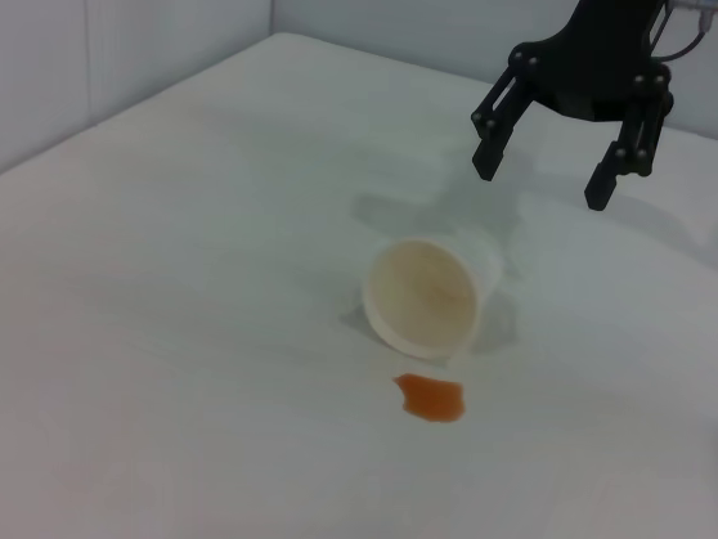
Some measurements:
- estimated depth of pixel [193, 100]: 73.3 centimetres.
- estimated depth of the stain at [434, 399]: 42.6 centimetres.
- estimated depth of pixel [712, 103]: 86.2 centimetres.
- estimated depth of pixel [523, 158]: 74.5 centimetres.
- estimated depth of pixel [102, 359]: 41.0 centimetres.
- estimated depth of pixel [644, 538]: 36.6 centimetres.
